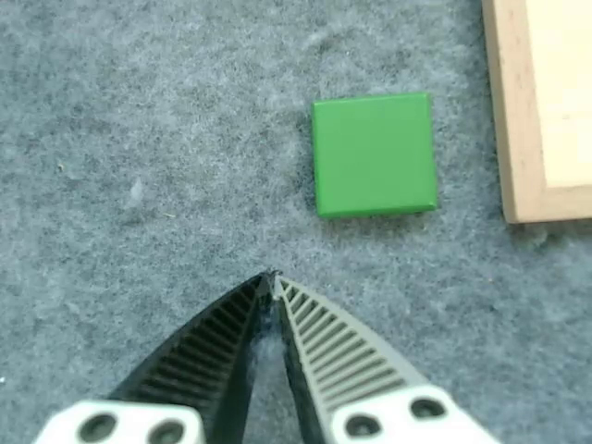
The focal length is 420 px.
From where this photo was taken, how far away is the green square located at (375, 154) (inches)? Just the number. 4.8
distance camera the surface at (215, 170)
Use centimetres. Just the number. 13.6
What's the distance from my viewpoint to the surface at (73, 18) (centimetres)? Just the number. 14.4
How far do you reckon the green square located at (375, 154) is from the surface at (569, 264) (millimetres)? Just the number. 65
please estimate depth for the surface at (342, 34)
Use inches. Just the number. 5.3
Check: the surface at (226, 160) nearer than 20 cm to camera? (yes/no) Yes.
